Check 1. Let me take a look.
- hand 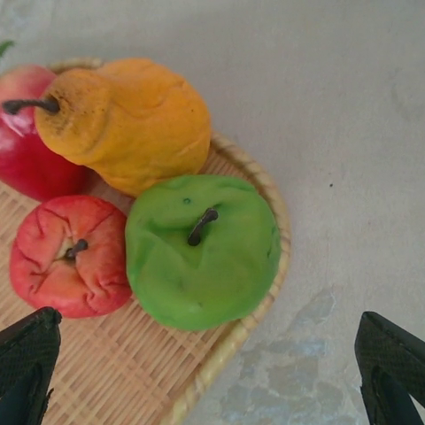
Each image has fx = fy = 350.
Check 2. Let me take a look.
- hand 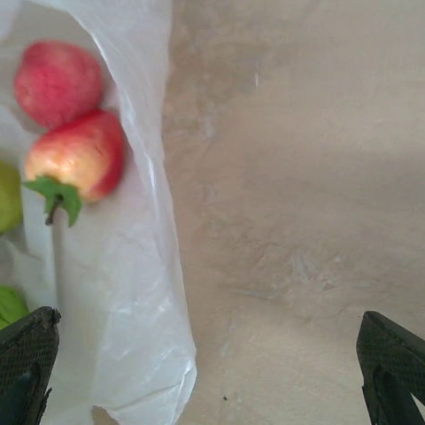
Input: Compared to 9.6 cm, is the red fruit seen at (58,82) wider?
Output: No
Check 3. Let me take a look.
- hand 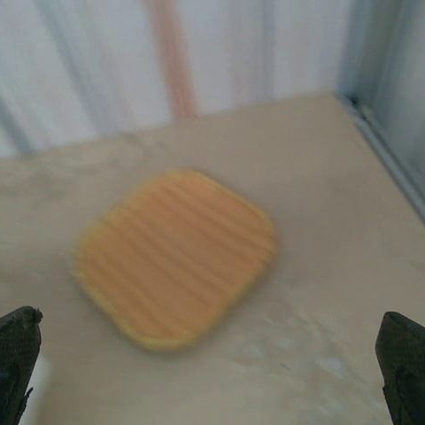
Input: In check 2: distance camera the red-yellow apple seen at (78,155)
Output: 20.7 cm
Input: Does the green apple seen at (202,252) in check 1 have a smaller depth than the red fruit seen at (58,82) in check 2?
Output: Yes
